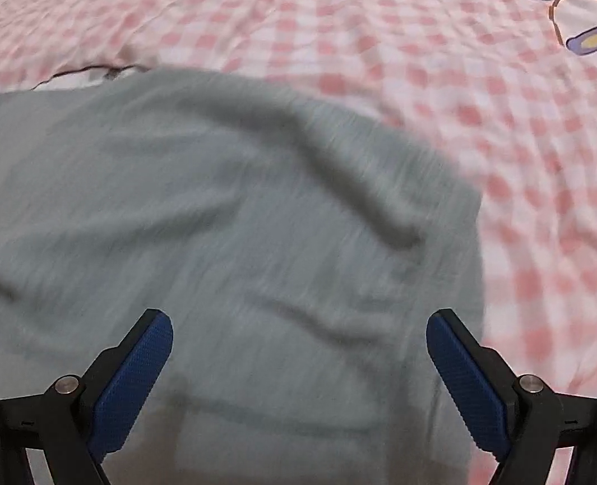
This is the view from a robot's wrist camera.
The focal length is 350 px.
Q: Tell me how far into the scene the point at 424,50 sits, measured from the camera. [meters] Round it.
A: About 0.25 meters.
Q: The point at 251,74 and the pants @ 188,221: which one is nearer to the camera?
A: The pants @ 188,221 is closer to the camera.
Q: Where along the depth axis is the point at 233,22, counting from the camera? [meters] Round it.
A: Roughly 0.26 meters from the viewpoint.
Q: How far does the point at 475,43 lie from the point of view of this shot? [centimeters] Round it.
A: Depth: 26 centimeters.
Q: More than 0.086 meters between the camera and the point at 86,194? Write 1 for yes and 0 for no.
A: 1
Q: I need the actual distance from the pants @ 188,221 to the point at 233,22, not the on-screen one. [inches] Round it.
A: About 8 inches apart.
